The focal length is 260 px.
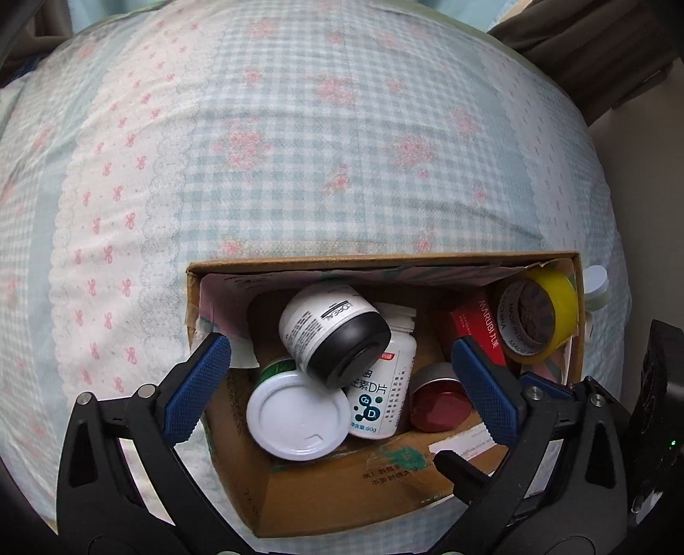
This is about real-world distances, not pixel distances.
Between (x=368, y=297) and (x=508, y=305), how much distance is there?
0.170m

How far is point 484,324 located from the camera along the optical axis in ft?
0.669

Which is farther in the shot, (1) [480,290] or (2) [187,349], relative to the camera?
(1) [480,290]

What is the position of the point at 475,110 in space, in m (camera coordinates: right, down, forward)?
(0.188, -0.213, 0.293)

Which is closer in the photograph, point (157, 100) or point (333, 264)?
point (333, 264)

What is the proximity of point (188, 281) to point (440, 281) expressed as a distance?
184 millimetres

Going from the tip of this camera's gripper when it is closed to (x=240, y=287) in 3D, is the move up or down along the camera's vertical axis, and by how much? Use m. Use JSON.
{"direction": "up", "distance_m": 0.019}

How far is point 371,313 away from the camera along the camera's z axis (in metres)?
0.147

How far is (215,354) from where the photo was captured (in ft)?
0.306

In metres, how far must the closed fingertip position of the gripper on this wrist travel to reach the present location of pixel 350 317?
0.012

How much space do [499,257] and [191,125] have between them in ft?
0.947

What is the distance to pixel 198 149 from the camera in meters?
0.204

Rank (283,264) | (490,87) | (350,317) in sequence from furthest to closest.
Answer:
(490,87)
(350,317)
(283,264)

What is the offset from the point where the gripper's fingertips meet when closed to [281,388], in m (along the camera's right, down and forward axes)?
(-0.038, 0.044, 0.016)

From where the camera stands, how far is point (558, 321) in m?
0.170

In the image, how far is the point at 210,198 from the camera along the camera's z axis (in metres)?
0.203

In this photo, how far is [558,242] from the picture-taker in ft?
0.992

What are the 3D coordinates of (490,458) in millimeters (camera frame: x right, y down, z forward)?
(118, 158, 140)

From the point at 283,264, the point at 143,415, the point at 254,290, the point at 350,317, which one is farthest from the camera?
the point at 254,290

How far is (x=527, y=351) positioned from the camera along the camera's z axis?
208 millimetres

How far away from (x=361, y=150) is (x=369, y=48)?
180 millimetres

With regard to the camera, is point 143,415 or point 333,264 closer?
point 143,415

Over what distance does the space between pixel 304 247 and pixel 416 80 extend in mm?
263

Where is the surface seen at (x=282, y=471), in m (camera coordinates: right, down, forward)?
(-0.049, 0.173, 0.160)

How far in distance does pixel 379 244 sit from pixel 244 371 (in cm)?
15.3

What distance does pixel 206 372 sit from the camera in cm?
8.5

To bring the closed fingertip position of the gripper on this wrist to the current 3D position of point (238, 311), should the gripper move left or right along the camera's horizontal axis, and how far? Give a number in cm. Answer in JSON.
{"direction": "left", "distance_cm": 7.0}
